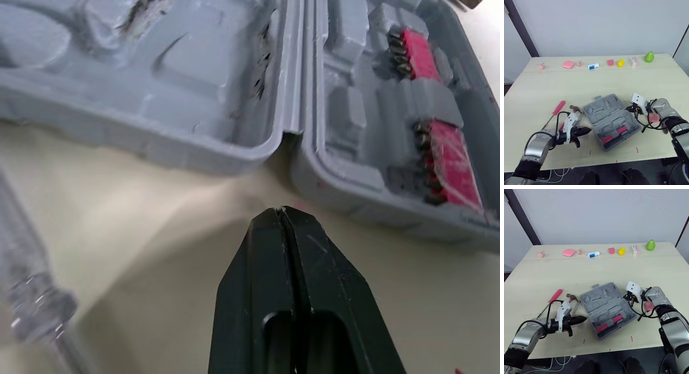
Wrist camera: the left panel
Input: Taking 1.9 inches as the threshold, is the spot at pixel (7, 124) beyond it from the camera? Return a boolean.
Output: True
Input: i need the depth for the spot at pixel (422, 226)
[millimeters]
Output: 112 millimeters.
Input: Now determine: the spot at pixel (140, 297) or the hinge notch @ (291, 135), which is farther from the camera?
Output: The hinge notch @ (291, 135).
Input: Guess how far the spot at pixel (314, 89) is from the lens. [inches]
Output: 4.6 inches.
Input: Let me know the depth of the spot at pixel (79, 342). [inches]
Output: 2.8 inches.
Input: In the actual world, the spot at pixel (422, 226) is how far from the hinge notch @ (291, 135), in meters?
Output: 0.059 meters.
